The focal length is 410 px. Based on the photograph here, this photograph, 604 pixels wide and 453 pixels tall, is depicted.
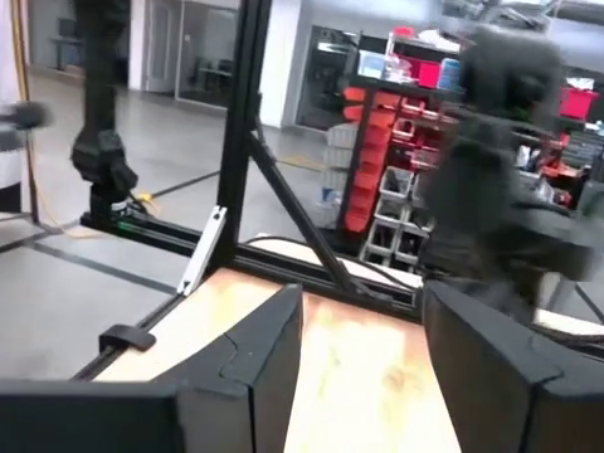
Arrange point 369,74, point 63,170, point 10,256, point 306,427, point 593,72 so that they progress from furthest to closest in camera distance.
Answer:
point 593,72, point 63,170, point 369,74, point 10,256, point 306,427

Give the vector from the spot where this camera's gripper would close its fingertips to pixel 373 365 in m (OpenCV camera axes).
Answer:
(0.078, 0.163, 0.419)

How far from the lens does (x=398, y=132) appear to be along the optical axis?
2357mm

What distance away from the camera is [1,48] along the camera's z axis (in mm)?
2132

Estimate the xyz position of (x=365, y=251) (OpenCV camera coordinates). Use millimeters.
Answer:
(369, 142, 2338)

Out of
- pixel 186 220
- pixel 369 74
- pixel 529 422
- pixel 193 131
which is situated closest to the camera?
pixel 529 422

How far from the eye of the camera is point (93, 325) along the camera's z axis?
5.768ft

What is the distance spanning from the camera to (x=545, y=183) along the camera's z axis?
197.7 cm

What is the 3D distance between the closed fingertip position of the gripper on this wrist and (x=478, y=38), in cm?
26.3

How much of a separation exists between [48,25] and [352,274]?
216.88 inches

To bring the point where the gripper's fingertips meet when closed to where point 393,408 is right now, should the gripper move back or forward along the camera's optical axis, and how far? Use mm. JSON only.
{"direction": "forward", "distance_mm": 353}

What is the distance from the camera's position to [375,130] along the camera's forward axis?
8.069 feet

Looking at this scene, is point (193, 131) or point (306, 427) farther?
point (193, 131)

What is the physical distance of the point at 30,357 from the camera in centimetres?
152.9

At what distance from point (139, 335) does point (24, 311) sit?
5.347 ft

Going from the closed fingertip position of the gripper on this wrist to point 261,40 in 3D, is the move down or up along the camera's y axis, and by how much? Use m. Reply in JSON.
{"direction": "up", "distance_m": 0.283}

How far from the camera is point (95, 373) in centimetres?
44.0

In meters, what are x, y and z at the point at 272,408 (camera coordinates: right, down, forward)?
(-0.005, 0.031, 0.070)

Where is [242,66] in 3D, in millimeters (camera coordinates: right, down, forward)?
(-85, -230, 586)

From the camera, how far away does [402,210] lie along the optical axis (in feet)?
7.341

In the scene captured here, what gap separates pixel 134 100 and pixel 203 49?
1171 millimetres

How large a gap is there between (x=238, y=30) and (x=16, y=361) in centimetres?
152.5

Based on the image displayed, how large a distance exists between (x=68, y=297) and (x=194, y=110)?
4.313 metres

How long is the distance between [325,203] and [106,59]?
94.31 inches

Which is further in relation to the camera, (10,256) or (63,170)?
(63,170)

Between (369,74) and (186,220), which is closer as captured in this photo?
(369,74)

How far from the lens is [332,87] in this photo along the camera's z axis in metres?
4.966
